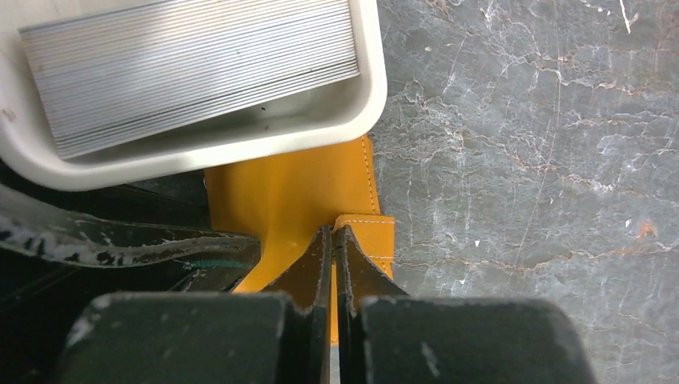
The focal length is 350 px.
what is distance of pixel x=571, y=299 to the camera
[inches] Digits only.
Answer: 9.1
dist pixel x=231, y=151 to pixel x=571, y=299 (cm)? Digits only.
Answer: 24.5
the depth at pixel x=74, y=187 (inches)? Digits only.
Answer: 3.4
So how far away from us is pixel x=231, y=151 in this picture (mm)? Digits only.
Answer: 92
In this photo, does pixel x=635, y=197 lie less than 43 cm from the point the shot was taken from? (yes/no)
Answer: yes
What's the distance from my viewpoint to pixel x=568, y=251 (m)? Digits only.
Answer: 0.222
